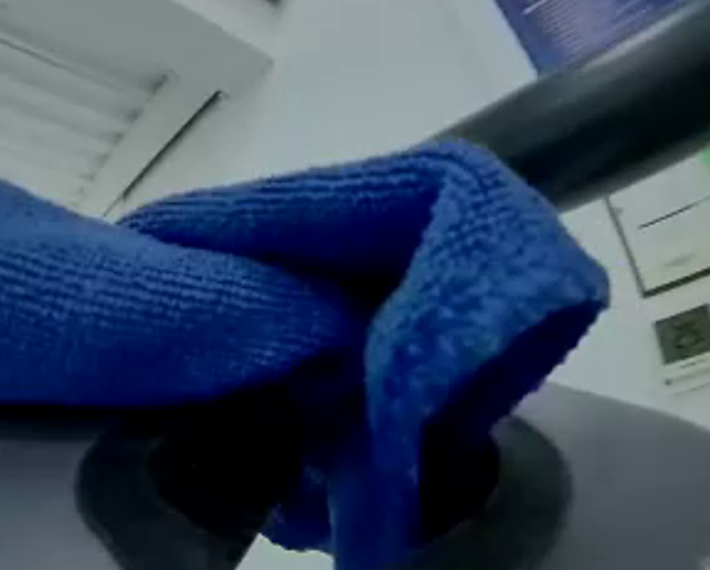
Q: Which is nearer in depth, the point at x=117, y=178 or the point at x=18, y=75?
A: Pretty sure it's the point at x=18, y=75.
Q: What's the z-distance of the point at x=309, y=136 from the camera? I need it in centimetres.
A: Somewhere near 79 cm.
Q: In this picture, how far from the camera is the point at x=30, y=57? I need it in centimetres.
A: 96 cm from the camera.
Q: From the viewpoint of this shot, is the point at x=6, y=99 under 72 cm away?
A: no
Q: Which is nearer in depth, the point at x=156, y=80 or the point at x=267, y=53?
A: The point at x=267, y=53 is in front.
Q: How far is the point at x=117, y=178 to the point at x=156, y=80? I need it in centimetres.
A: It's about 65 cm.
